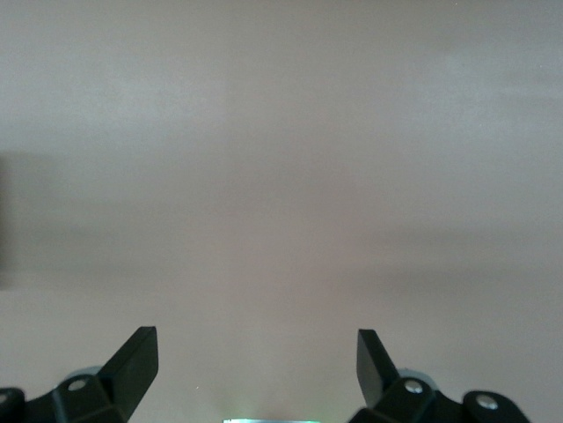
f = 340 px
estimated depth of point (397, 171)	576 mm
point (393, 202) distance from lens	584 mm
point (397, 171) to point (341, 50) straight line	217 mm
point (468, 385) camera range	638 mm
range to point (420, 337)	624 mm
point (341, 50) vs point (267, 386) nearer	point (341, 50)
